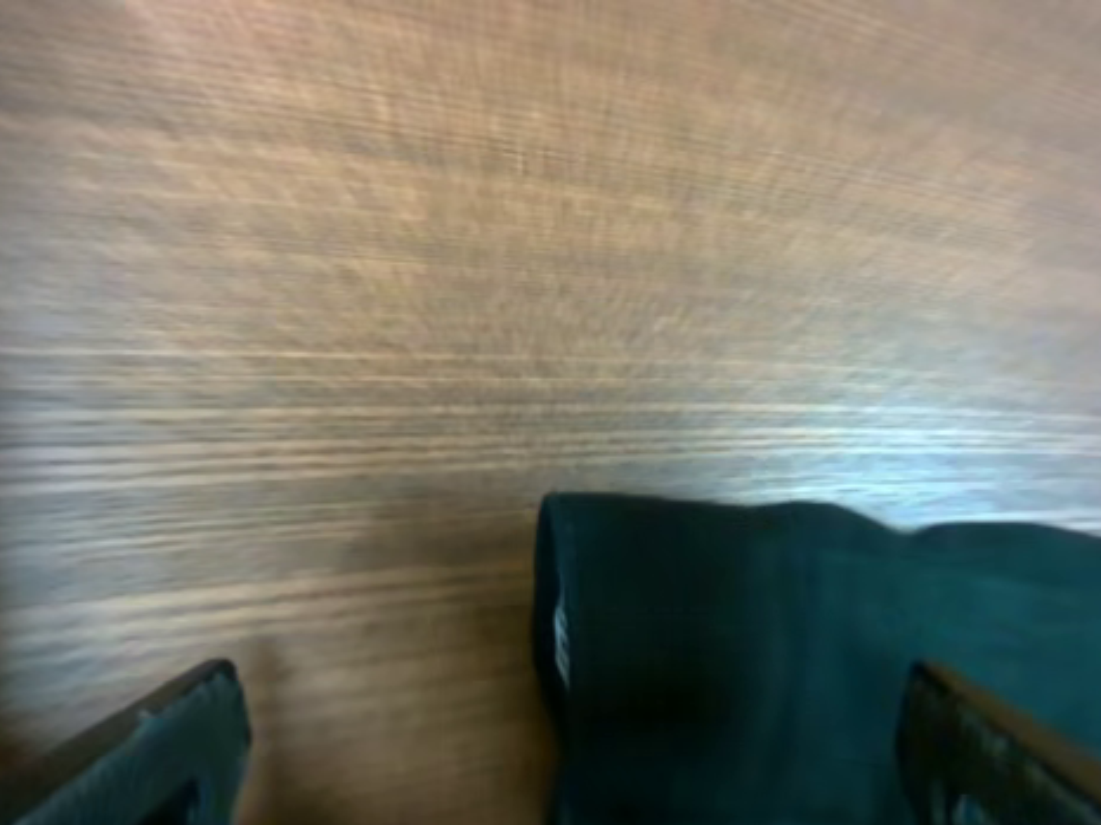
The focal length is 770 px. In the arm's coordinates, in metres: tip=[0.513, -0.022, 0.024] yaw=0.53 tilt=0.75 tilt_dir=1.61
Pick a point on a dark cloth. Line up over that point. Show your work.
Dark cloth: at (754, 615)
Where the gripper would land: (493, 670)
Offset right in the image ~ 0.051 m
Offset up in the image ~ 0.008 m
Image right, in the arm's axes = (cos(yaw), sin(yaw)) = (cos(0.53), sin(0.53)) = (0.863, 0.506)
Image up, in the arm's axes = (-sin(yaw), cos(yaw)) = (-0.506, 0.863)
Move = offset right * image right + offset up * image up = 0.051 * (0.863, 0.506) + 0.008 * (-0.506, 0.863) = (0.040, 0.033) m
New position = tip + move = (0.513, -0.022) + (0.040, 0.033) = (0.553, 0.011) m
Length of the move = sqrt(0.040**2 + 0.033**2) = 0.052 m
Lined up before the move (within 0.02 m)? 0.052 >= 0.02, so no
